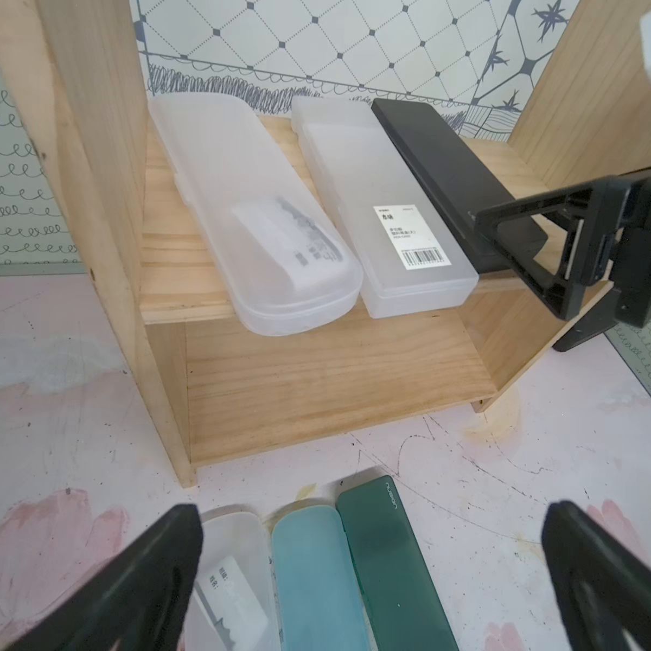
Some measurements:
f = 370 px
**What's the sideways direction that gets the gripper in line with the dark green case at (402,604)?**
right

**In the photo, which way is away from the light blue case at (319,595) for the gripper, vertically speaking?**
up

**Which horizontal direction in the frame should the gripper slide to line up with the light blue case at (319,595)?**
left

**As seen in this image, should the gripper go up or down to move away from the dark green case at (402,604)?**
up

